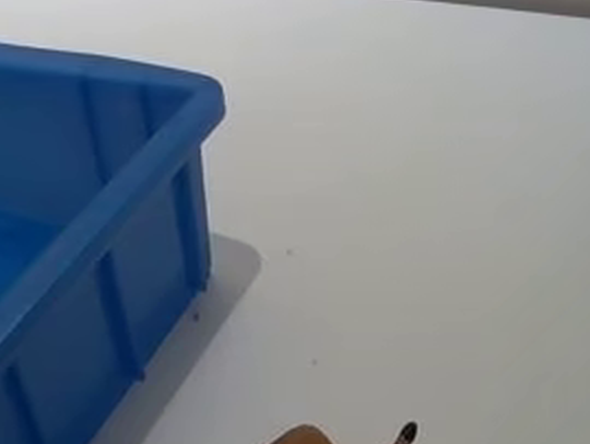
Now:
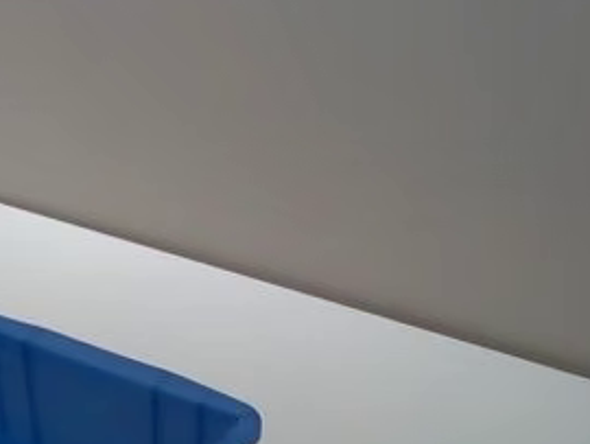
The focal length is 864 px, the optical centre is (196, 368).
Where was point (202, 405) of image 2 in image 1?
[144, 86]
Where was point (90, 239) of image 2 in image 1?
out of view
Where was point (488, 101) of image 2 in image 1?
out of view
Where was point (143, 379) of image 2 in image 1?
[65, 70]
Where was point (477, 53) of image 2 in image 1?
out of view
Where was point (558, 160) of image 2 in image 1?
out of view
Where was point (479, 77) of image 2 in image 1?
out of view
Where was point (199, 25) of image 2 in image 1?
out of view
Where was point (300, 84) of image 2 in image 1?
out of view
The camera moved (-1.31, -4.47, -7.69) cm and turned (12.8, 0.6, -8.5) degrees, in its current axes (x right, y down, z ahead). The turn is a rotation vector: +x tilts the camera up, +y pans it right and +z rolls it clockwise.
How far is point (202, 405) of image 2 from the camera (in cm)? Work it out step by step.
Match in image 1: (144, 86)
Lens distortion: small
With the camera's turn undone = (144, 86) rotated by (-12.8, -0.6, 8.5) degrees = (164, 283)
Parallax in y = 283 - 405 = -122 px
Pixels from centre = 283 - 368 = -85 px
Depth = (focal length · move down - pixels from centre · move ahead) / parallax = (864 · (-4.47) - (-85) · (-7.69)) / (-122) = (-3862.08 - 653.65) / (-122) = -4515.73 / (-122) = 37.0 cm
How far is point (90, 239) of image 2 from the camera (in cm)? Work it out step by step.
Match in image 1: out of view, so can't triangulate
Depth ≈ 65.3 cm
